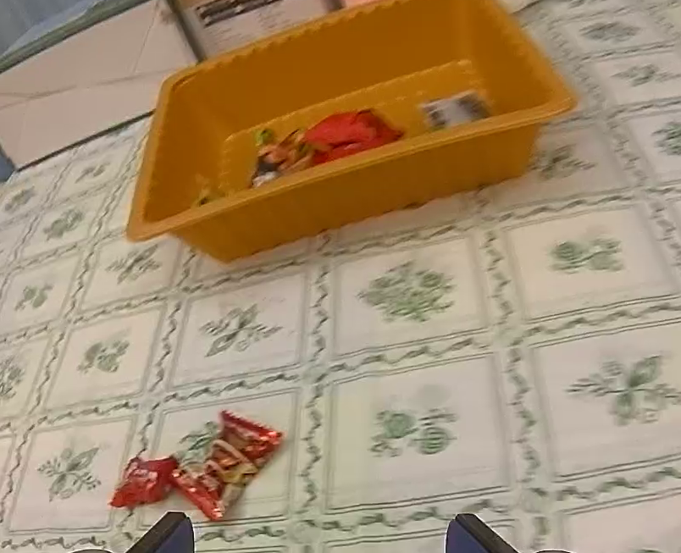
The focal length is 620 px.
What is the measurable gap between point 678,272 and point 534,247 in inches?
3.19

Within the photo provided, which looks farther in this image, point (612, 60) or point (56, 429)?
point (612, 60)

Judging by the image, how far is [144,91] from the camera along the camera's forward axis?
63.3 cm

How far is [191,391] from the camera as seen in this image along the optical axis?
0.346 m

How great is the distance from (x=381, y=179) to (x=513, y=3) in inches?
11.51

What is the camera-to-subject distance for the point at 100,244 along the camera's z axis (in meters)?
0.492

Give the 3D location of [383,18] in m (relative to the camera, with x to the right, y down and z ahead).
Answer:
(0.035, -0.207, 0.477)

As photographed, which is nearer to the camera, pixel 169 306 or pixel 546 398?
pixel 546 398

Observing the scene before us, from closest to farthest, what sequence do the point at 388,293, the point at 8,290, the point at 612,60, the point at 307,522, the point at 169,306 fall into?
the point at 307,522 → the point at 388,293 → the point at 169,306 → the point at 612,60 → the point at 8,290

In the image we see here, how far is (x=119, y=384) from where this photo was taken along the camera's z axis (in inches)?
14.56

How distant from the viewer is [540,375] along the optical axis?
0.921ft

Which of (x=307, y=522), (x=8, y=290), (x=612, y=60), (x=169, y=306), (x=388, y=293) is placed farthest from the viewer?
(x=8, y=290)

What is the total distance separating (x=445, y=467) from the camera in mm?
264

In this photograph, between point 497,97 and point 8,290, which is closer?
point 497,97

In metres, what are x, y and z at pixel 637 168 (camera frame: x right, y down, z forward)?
(0.183, -0.072, 0.360)

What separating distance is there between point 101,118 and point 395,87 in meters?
0.341

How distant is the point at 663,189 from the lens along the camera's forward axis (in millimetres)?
340

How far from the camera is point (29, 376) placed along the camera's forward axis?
40.8cm

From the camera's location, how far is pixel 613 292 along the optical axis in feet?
0.987

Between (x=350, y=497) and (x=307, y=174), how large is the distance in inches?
6.82

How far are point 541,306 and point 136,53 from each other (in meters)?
0.492

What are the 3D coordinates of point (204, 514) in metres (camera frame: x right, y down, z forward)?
(-0.064, 0.110, 0.277)

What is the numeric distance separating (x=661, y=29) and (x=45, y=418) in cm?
56.7
